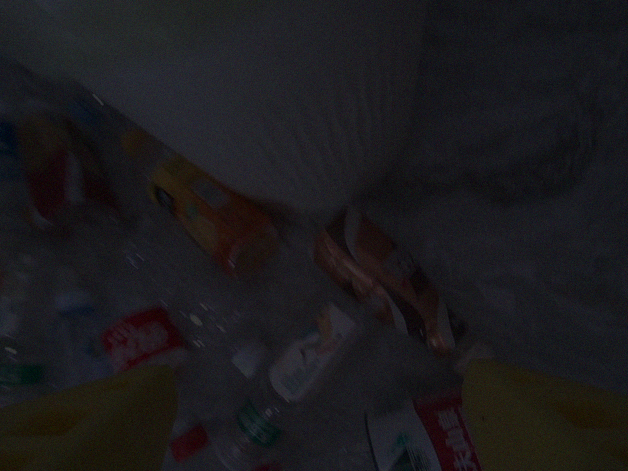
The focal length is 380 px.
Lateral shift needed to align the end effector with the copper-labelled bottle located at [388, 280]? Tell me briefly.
5.5 cm right or so.
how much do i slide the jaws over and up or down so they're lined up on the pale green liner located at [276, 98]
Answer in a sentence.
The move is 2.0 cm left and 5.3 cm up.
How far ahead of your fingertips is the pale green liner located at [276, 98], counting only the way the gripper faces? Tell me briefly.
Still 13.1 cm.
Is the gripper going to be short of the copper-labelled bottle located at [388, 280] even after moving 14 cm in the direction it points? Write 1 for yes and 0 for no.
1
